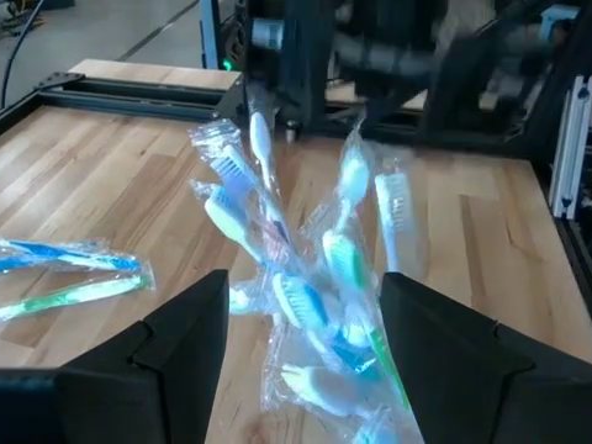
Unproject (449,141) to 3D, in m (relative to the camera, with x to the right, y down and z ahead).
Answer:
(0.199, -0.106, 0.537)

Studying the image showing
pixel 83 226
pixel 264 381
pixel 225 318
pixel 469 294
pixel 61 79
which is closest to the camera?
pixel 225 318

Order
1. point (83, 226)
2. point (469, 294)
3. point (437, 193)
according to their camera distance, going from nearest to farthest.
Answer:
1. point (469, 294)
2. point (83, 226)
3. point (437, 193)

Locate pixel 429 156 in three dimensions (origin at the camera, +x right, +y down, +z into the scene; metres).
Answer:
(0.174, -0.086, 0.535)

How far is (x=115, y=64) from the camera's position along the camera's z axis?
2.346 feet

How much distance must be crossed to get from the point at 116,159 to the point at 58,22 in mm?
3743

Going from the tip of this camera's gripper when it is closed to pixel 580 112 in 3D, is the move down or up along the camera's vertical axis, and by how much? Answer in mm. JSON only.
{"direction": "up", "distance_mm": 138}

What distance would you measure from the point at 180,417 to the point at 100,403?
0.03 meters

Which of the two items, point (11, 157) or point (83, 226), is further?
point (11, 157)

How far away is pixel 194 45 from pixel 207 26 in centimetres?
164.2

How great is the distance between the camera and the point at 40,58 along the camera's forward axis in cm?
276.5

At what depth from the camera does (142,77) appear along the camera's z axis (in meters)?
0.67

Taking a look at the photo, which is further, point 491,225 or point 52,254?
point 491,225

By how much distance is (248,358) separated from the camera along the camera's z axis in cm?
31.7

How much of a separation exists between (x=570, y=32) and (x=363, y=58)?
29.7 centimetres

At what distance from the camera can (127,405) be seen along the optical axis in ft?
0.15

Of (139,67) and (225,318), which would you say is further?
(139,67)

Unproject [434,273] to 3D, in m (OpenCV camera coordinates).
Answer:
(0.131, 0.049, 0.389)

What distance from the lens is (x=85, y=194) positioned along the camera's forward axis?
1.504 feet

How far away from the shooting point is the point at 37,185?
1.532ft

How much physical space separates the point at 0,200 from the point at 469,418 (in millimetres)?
537

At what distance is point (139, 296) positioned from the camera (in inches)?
14.02

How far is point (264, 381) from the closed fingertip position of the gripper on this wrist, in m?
0.22

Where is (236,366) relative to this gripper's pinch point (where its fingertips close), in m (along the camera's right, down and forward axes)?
(-0.050, 0.095, 0.202)

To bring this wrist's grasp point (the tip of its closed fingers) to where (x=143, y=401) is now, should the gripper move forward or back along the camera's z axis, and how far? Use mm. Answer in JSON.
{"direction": "back", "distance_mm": 59}

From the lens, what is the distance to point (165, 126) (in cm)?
57.5

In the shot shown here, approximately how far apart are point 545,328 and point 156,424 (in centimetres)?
37.5
